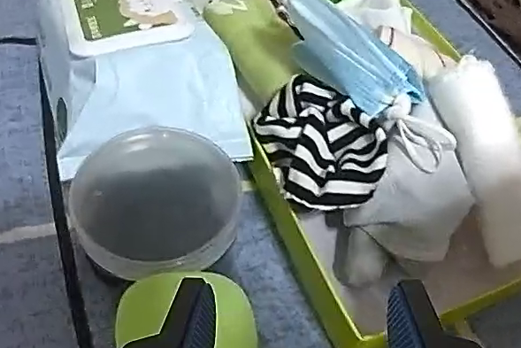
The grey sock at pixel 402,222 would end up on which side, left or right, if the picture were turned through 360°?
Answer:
Right
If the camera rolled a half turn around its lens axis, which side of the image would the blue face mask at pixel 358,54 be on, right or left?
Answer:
Left
